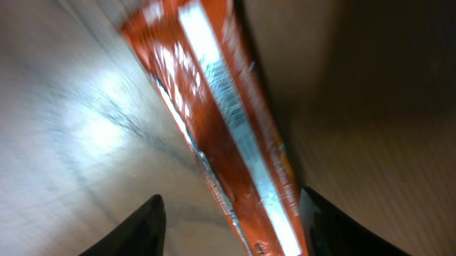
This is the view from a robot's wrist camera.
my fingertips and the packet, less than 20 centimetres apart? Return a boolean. True
